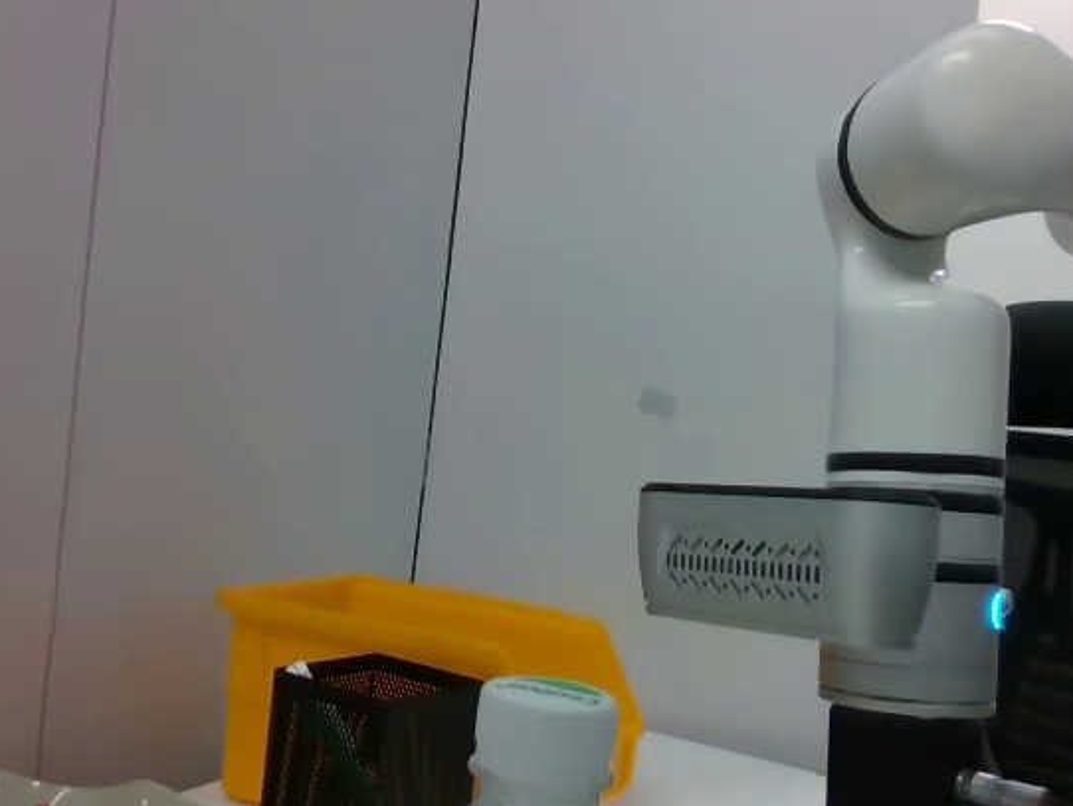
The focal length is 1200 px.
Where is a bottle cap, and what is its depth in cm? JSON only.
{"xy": [543, 731], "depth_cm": 25.9}
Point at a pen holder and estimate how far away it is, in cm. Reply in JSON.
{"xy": [371, 737], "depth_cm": 52.1}
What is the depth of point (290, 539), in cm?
84.8
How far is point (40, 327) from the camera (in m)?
0.629
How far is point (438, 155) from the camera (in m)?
0.976
